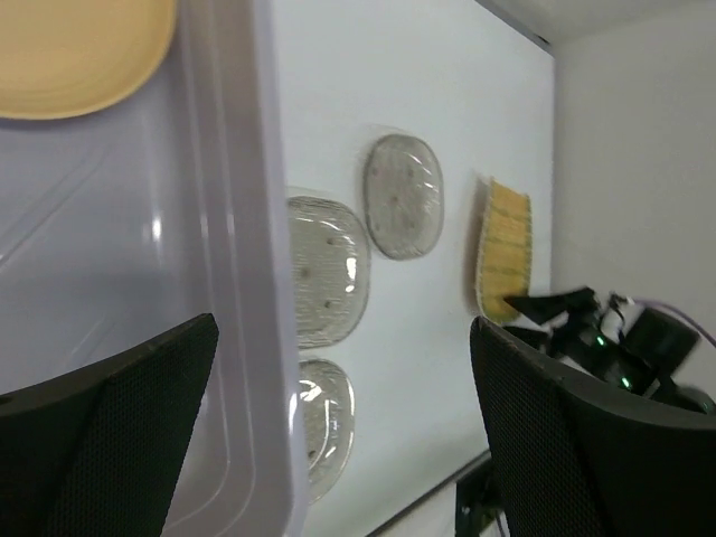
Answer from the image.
- In this picture, how far from the camera is the saucers at x=405, y=195 in millimeters?
- Approximately 536 mm.
- Depth reading at the spot at x=26, y=407 in millimeters?
- Approximately 71 mm.
- the depth at the bin wall at x=241, y=280 in millimeters?
- Approximately 298 mm.
- How far is the spot at x=480, y=322 from where the picture was taken in millimeters?
- Approximately 137 mm.
- Less than 290 mm between the lens and the spot at x=465, y=326? Write 1 for yes and 0 for no.
- 0
